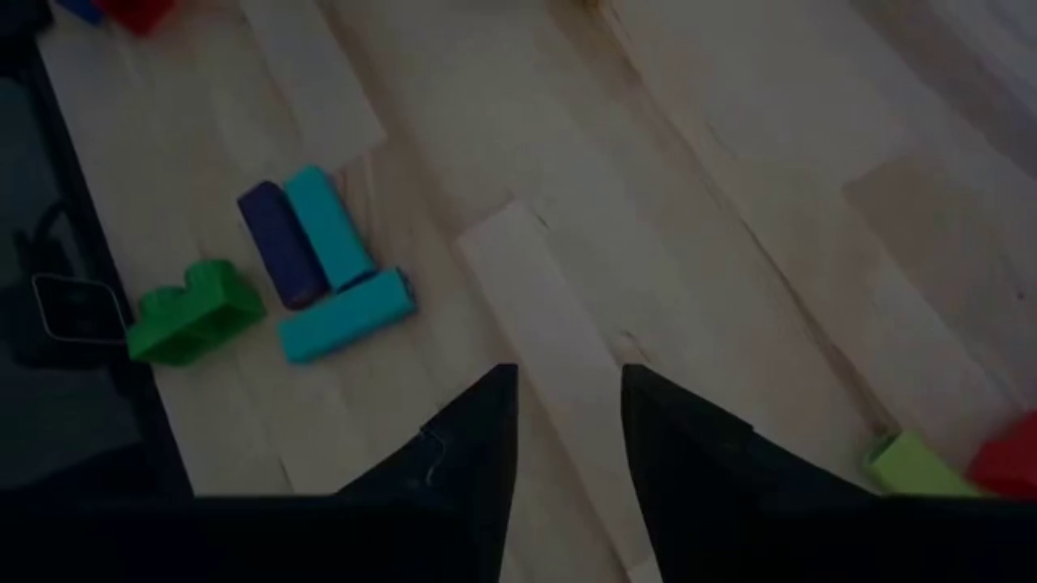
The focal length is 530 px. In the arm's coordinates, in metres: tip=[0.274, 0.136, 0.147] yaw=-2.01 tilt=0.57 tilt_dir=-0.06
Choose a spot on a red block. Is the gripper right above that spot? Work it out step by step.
Red block: at (1002, 470)
Where the gripper would land: (616, 381)
Offset right in the image ≈ 0.153 m
Offset up in the image ≈ -0.035 m
Image right, in the arm's axes = (cos(yaw), sin(yaw)) = (cos(-2.01), sin(-2.01)) = (-0.425, -0.905)
Image up, in the arm's axes = (-sin(yaw), cos(yaw)) = (0.905, -0.425)
Move = offset right × image right + offset up × image up = 0.153 × (-0.425, -0.905) + (-0.035) × (0.905, -0.425) = (-0.097, -0.124) m
Goal = tip + move = (0.274, 0.136) + (-0.097, -0.124) = (0.177, 0.012) m
Distance to move = √((-0.097)² + (-0.124)²) = 0.157 m
Lined up (within 0.02 m)? 0.157 ≥ 0.02, so no
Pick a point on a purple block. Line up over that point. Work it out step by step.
Purple block: at (289, 258)
Where the gripper would land: (616, 381)
Offset right in the image ≈ -0.179 m
Offset up in the image ≈ 0.067 m
Image right, in the arm's axes = (cos(yaw), sin(yaw)) = (cos(-2.01), sin(-2.01)) = (-0.425, -0.905)
Image up, in the arm's axes = (-sin(yaw), cos(yaw)) = (0.905, -0.425)
Move = offset right × image right + offset up × image up = -0.179 × (-0.425, -0.905) + 0.067 × (0.905, -0.425) = (0.137, 0.134) m
Goal = tip + move = (0.274, 0.136) + (0.137, 0.134) = (0.411, 0.270) m
Distance to move = √(0.137² + 0.134²) = 0.192 m
Lined up before moving (within 0.02 m)? 0.192 ≥ 0.02, so no
